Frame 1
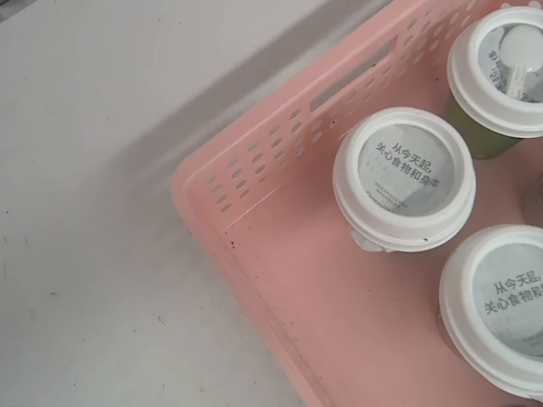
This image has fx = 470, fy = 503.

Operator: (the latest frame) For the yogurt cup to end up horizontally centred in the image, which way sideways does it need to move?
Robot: left
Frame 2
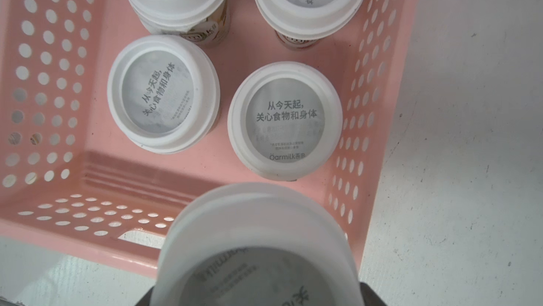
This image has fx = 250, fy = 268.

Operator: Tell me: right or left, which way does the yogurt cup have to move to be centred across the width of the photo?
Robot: right
